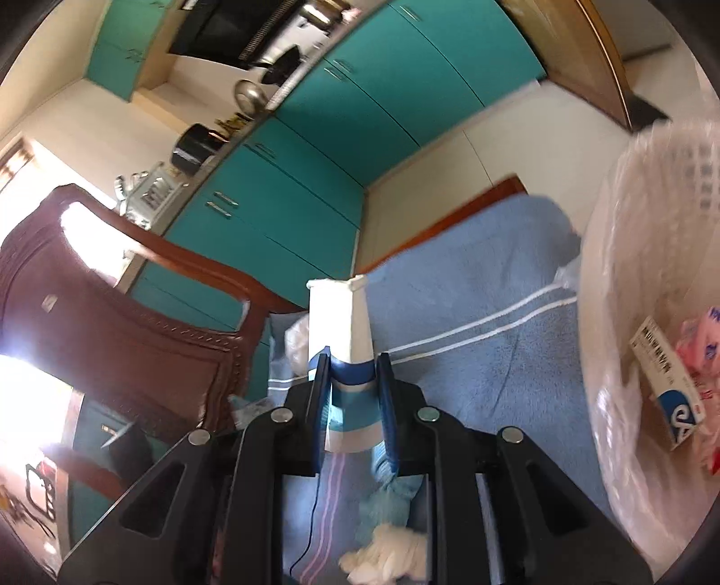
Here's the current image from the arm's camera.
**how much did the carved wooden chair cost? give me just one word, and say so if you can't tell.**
unknown

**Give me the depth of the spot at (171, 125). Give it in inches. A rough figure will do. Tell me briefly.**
Close to 50 in.

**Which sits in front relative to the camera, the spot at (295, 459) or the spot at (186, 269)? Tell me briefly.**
The spot at (295, 459) is nearer.

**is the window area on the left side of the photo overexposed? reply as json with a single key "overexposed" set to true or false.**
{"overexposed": true}

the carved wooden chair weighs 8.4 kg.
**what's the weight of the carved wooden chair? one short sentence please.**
the carved wooden chair weighs 8.4 kg.

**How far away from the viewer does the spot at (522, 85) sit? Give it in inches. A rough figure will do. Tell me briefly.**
I'd say 35 in.

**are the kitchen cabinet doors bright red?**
no, the cabinet doors are teal.

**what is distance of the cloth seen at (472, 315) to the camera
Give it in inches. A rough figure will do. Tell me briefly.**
9 in, roughly.

